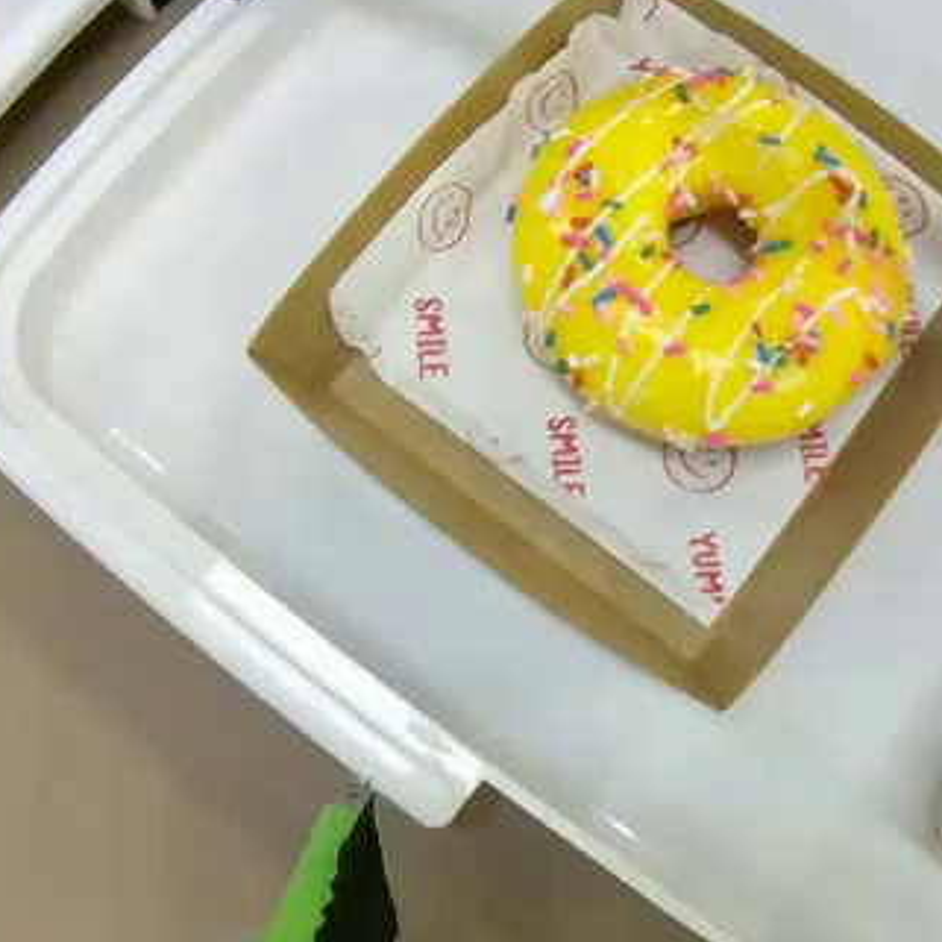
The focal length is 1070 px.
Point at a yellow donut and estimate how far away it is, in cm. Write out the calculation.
Position in the image: (691, 359)
Opposite edges: (572, 117), (840, 401)
Size in pixels = sqrt((840 - 572)^2 + (401 - 117)^2) = 390 px
Physical size ≈ 8.9 cm
Distance from the camera = focal length * physical size / size in pixels = 1070 * 8.9 / 390 = 24.4 cm
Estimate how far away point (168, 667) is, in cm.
24.0
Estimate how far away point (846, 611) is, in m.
0.251
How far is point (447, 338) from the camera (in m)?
0.247
